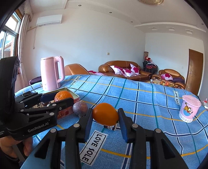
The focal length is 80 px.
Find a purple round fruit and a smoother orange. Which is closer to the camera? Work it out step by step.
Purple round fruit: at (80, 108), depth ≈ 22.6 cm
Smoother orange: at (105, 113), depth ≈ 10.4 cm
Depths: 10.4 < 22.6
Answer: smoother orange
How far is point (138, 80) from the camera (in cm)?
250.8
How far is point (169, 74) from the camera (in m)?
2.450
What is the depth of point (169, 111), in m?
0.245
